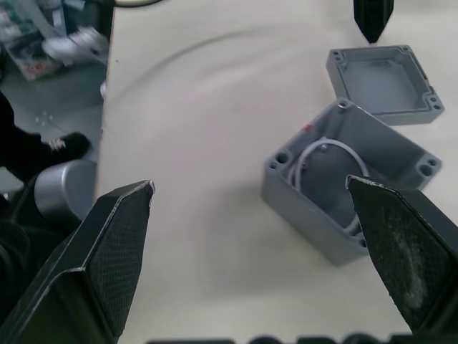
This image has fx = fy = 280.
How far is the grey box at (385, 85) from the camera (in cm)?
22.3
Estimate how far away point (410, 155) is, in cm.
16.1
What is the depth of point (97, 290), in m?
0.061
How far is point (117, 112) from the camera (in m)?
0.247
